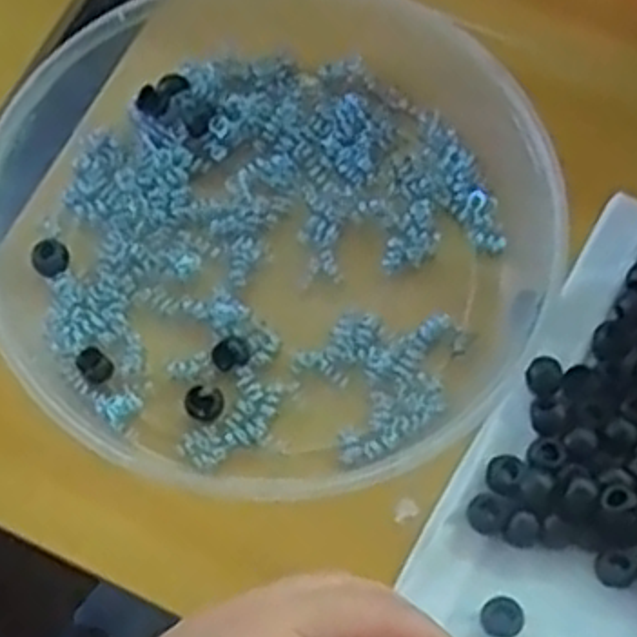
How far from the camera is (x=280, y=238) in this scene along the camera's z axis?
1.555 ft

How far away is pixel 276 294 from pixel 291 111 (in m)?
0.09

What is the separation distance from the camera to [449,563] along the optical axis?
0.42 meters

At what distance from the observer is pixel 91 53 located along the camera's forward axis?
1.561ft

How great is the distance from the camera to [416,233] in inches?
18.53

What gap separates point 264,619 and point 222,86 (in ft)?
0.81

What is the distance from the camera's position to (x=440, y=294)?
46.7 cm

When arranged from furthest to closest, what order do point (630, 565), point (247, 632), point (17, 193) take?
point (17, 193) → point (630, 565) → point (247, 632)

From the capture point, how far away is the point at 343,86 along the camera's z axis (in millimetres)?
500

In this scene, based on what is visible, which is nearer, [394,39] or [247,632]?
[247,632]

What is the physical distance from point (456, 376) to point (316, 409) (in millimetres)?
58

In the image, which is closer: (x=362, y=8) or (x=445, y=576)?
(x=445, y=576)

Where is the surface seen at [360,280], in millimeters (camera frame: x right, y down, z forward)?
(17, -16, 468)

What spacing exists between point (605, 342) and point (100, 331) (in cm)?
20.5

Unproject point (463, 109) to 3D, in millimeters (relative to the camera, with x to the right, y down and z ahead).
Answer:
(62, -88, 488)

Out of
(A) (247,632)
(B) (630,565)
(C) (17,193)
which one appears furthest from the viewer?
(C) (17,193)

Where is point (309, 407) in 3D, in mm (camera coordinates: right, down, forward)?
(-4, 36, 444)

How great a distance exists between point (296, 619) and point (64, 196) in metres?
0.22

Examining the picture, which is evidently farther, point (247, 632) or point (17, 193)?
point (17, 193)

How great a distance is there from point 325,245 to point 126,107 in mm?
109

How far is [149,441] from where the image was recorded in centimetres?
43.6

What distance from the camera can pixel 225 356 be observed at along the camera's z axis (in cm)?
44.8

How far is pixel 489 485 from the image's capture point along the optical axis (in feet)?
1.39
